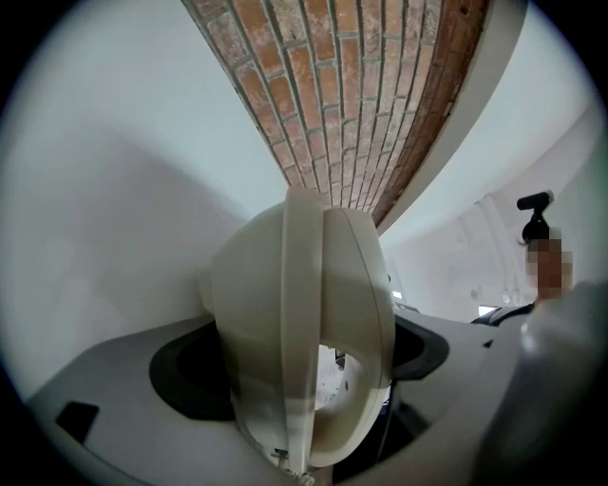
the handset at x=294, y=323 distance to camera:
0.054m
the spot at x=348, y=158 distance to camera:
0.521m
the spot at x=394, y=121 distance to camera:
0.364m
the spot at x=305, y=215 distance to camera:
0.065m
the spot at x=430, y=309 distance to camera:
2.422m
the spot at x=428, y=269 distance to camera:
2.393m
